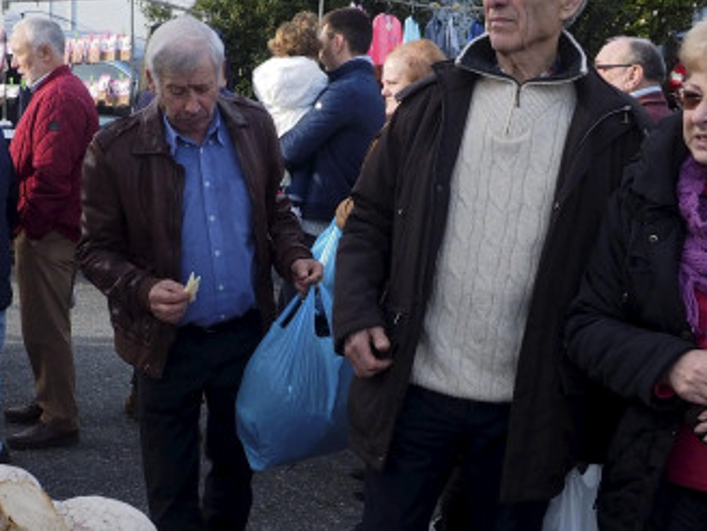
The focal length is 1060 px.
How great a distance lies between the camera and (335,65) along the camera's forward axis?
17.0 feet

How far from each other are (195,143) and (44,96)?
77.8 inches

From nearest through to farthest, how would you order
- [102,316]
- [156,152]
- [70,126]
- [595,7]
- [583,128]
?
[583,128] < [156,152] < [70,126] < [102,316] < [595,7]

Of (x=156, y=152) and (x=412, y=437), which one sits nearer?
(x=412, y=437)

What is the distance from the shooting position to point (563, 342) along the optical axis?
7.72 feet

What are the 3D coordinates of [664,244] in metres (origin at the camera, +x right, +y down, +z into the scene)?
(0.58, -0.04, 2.14)

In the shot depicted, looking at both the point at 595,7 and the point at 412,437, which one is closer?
the point at 412,437

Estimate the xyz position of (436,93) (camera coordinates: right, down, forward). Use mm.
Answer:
(187, -399, 2562)

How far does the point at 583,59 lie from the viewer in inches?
98.5

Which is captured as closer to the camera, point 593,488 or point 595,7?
point 593,488

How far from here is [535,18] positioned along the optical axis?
2442mm

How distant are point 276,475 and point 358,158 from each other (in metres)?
1.51

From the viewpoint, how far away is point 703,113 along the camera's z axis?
2.08m

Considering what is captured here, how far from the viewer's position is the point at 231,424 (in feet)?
10.7

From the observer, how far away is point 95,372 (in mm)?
6309

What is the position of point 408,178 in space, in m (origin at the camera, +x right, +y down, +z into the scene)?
(0.12, -0.20, 2.55)

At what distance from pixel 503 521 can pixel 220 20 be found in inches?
735

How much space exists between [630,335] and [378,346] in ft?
1.95

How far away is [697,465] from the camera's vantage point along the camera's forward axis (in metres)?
2.15

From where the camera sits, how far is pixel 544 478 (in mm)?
2446

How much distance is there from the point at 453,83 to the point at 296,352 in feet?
3.17

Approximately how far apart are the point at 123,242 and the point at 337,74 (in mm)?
1949

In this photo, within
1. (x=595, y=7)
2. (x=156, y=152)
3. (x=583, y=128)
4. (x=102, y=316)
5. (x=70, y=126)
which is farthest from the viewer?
(x=595, y=7)
